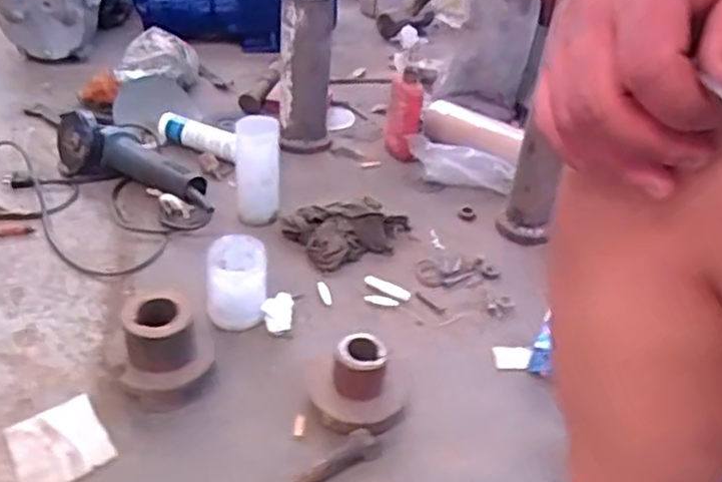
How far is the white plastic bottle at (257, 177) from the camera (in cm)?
110.5
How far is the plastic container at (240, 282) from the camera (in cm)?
93.3
